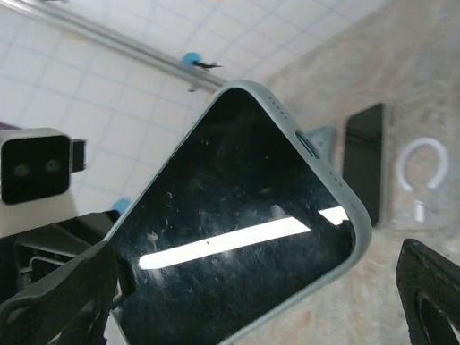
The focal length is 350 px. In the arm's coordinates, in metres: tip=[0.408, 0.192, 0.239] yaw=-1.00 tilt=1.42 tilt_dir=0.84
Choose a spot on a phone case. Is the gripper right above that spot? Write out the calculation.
Phone case: at (331, 179)
Spot straight below the gripper: (334, 279)
Offset right in the picture ≈ 0.018 m
Offset up in the picture ≈ 0.021 m
Picture right, in the arm's axes = (cos(yaw), sin(yaw)) = (cos(-1.00), sin(-1.00)) = (0.540, -0.841)
Picture up, in the arm's axes = (-sin(yaw), cos(yaw)) = (0.841, 0.540)
Move = offset right × picture right + offset up × picture up = 0.018 × (0.540, -0.841) + 0.021 × (0.841, 0.540) = (0.027, -0.004) m
New position = tip + move = (0.408, 0.192) + (0.027, -0.004) = (0.435, 0.188) m
Length of the move = √(0.027² + (-0.004)²) = 0.027 m
Lined up (within 0.02 m)? 0.027 ≥ 0.02, so no
